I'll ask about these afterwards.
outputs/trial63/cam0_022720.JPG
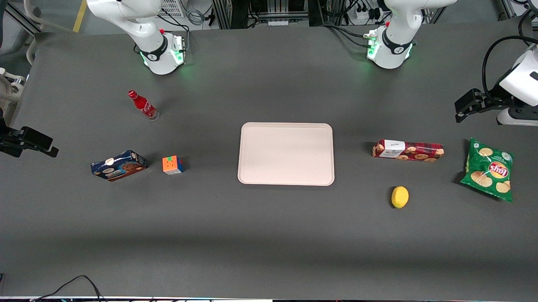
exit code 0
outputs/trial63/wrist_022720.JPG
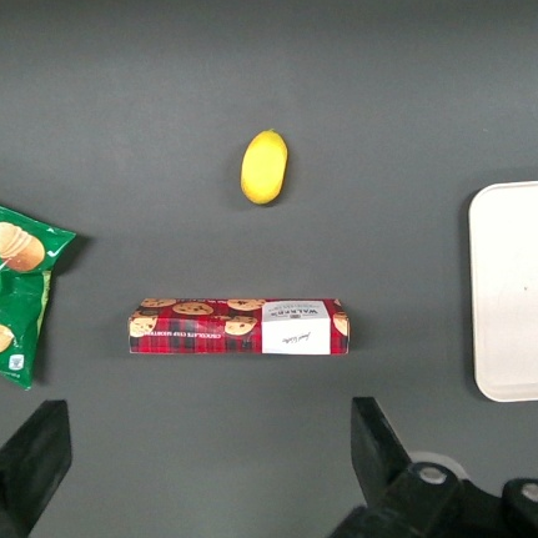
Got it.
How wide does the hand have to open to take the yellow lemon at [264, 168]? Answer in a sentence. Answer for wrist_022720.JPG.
That'd be about 5.1 centimeters.
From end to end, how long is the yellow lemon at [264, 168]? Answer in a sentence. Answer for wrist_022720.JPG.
I'd put the yellow lemon at [264, 168] at 8.4 centimeters.
